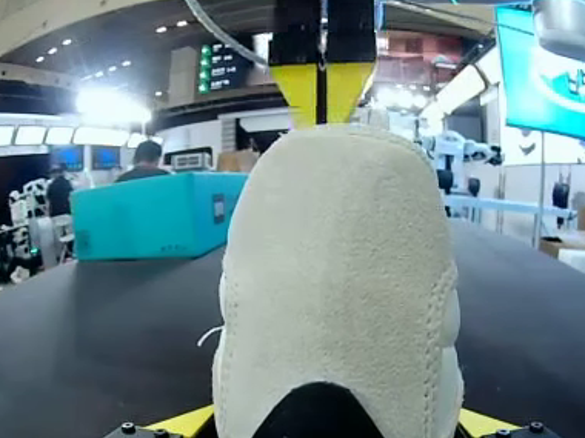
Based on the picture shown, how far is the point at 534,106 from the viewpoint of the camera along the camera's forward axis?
112.8cm

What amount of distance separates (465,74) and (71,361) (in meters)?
6.17

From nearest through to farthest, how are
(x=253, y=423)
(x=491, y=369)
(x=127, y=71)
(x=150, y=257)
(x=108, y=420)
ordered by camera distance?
(x=253, y=423) < (x=108, y=420) < (x=491, y=369) < (x=150, y=257) < (x=127, y=71)

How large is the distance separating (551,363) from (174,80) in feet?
23.12

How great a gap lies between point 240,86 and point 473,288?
6.39 meters

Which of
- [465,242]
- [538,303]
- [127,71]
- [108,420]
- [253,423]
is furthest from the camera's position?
[127,71]

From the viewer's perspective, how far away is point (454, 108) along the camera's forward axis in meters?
4.99

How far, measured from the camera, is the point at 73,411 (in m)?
0.14

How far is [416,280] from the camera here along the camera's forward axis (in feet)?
0.22

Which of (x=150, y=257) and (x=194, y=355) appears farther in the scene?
(x=150, y=257)

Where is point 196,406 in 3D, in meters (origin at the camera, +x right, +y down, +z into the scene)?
(-0.056, 0.099, 0.152)

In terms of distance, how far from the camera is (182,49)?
5.88 meters

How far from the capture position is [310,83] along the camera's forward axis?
138 millimetres

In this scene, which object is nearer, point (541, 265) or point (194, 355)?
point (194, 355)

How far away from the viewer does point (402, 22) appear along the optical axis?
16.547 feet

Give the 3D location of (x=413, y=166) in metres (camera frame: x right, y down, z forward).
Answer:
(0.028, -0.013, 0.074)

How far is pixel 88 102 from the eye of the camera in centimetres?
504.9

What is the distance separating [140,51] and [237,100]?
7.676ft

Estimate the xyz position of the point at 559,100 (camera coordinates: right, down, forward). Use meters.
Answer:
(1.171, -0.637, 1.059)

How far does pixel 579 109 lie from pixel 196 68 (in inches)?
252.38

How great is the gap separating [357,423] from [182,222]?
498 millimetres

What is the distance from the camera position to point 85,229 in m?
0.55

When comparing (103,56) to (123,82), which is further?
(123,82)
